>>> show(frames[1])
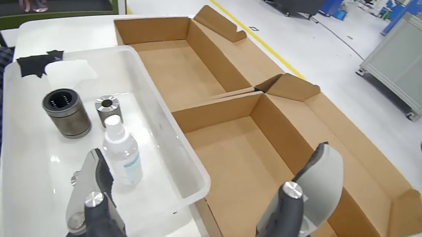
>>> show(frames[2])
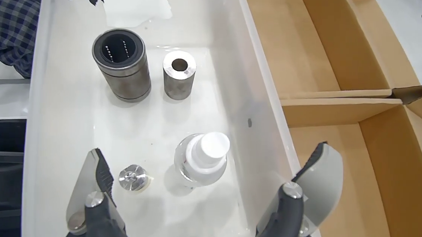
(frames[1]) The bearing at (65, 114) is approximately 51 mm in width.
